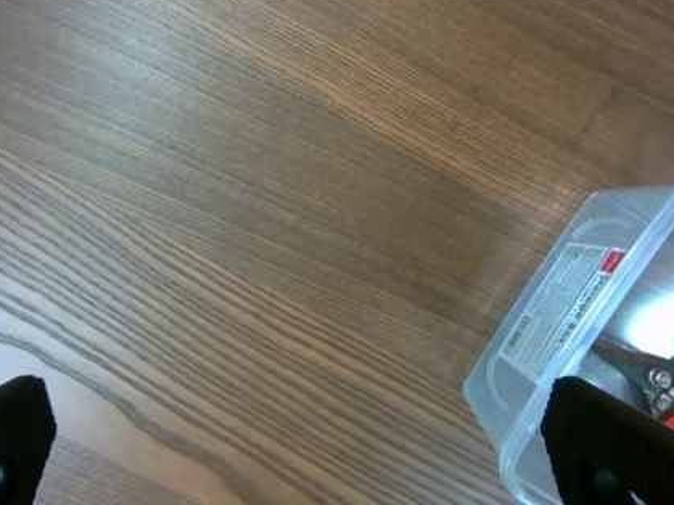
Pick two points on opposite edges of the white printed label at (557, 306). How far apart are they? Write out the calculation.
True size ≈ 7.9 cm
Edge pixels: (516, 368), (598, 246)
Apparent size = sqrt((598 - 516)^2 + (368 - 246)^2) = 147 px
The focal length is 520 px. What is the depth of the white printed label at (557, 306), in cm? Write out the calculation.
Distance = focal length * true size / apparent size = 520 * 7.9 / 147 = 27.9 cm
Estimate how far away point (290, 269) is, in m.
0.337
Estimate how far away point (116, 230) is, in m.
0.334
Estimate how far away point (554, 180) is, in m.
0.335
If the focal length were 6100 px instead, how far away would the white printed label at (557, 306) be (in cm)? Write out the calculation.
Distance = focal length * true size / apparent size = 6100 * 7.9 / 147 = 327.8 cm
